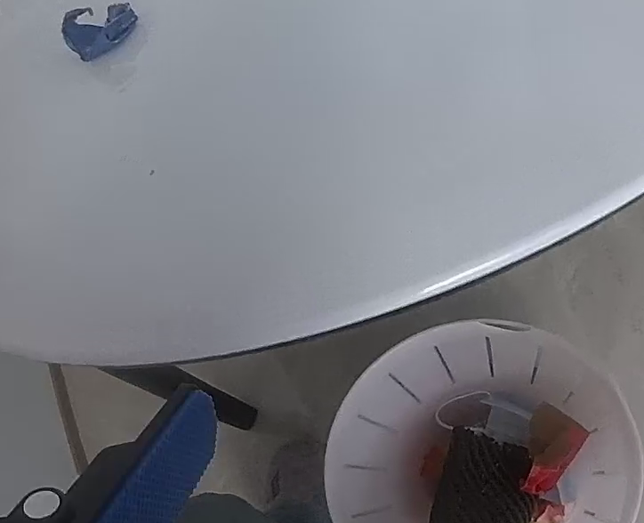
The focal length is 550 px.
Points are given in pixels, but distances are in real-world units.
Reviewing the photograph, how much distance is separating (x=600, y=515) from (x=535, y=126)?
34.9 cm

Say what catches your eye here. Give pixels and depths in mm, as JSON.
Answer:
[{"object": "white bin", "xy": [379, 451], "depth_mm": 501}, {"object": "round white table", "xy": [441, 6], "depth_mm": 285}, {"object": "crumpled blue wrapper", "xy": [99, 36], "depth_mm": 363}]

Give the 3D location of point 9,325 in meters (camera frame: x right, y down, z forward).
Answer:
(-0.199, 0.041, 0.303)

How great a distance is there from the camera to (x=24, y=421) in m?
1.035

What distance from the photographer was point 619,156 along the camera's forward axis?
0.709 ft

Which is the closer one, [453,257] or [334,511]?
[453,257]

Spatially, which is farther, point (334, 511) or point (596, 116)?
point (334, 511)

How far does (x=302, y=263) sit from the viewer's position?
9.77 inches

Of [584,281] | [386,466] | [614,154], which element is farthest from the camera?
[584,281]

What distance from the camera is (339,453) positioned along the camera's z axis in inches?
17.22

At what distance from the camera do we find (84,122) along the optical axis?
350 millimetres

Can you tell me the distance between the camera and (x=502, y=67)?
0.836ft

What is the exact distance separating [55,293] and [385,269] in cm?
19.7

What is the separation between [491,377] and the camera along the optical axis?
20.51 inches

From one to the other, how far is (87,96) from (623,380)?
88.3cm

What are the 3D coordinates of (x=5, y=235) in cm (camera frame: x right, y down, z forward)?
(-22.2, -1.5, 33.5)

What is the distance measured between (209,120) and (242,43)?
0.198 feet

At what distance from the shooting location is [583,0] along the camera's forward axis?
25.6cm
